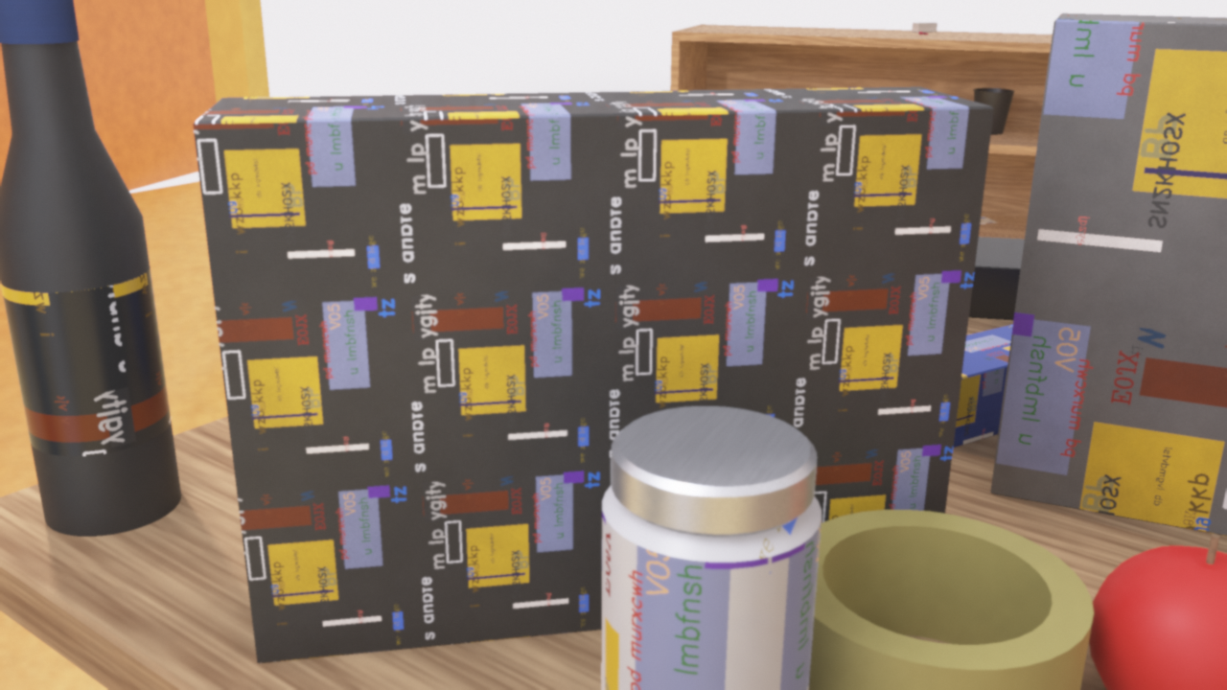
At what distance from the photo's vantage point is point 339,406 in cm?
38.7

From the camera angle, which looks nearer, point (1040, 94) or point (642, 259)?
point (642, 259)

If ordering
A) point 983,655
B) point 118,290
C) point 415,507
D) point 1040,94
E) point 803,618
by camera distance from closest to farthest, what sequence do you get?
point 803,618 < point 983,655 < point 415,507 < point 118,290 < point 1040,94

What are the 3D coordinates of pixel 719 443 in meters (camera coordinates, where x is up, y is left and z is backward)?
(-0.028, -0.030, -0.319)

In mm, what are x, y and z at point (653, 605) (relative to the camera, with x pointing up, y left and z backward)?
(-72, -11, -307)

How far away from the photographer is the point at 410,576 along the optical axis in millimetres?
414

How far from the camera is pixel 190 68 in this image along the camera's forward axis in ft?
18.031

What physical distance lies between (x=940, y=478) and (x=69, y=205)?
14.60 inches

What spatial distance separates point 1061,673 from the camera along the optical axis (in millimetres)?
347

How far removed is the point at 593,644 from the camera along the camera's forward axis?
428 mm

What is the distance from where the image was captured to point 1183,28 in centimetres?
45.5

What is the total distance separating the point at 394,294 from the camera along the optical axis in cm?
37.7

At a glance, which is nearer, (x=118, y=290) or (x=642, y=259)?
(x=642, y=259)

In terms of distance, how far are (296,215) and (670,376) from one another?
14.1cm

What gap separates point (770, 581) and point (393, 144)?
18.1 centimetres

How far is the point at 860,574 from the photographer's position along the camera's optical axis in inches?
16.62

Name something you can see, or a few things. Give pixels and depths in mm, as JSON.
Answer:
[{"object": "jar", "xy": [709, 553], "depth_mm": 297}]

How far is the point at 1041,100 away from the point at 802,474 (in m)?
2.155
